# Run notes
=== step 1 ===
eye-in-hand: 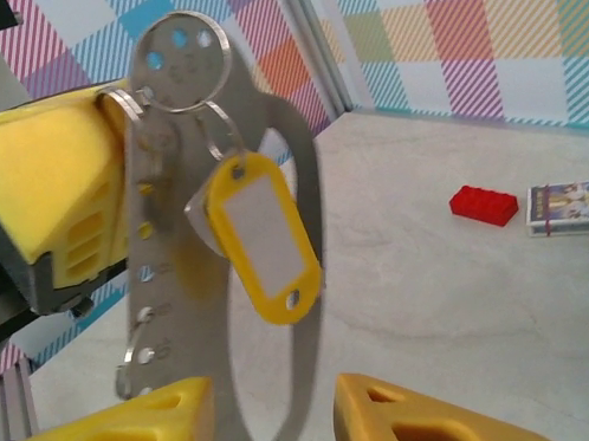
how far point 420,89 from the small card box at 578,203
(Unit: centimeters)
36.9
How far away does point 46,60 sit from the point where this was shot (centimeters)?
63.7
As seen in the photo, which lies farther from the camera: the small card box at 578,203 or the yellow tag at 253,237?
small card box
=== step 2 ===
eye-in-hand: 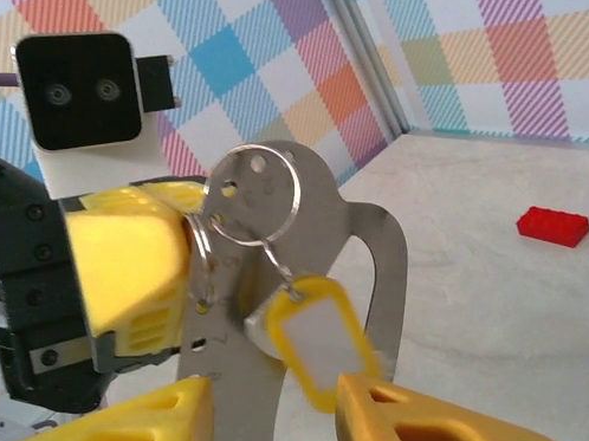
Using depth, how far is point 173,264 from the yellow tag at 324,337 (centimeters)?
4.3
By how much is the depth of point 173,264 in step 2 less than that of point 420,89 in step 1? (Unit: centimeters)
66.0
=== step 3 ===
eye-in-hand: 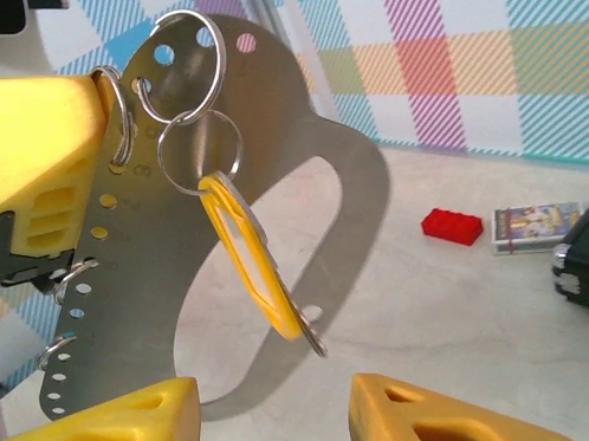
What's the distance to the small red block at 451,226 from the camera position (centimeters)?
56.2
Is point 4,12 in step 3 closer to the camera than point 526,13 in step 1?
yes
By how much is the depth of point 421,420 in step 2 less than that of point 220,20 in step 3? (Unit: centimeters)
2.0
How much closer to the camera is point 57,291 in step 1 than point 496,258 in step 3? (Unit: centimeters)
39.6
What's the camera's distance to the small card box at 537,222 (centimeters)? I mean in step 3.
51.3
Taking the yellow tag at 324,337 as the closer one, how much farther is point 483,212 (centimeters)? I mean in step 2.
50.5
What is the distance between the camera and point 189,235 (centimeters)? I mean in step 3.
12.1
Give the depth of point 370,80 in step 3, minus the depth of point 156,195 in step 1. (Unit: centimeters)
68.4
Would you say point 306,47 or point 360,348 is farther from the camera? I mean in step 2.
point 306,47
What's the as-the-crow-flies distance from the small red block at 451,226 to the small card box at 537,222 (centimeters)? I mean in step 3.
9.0
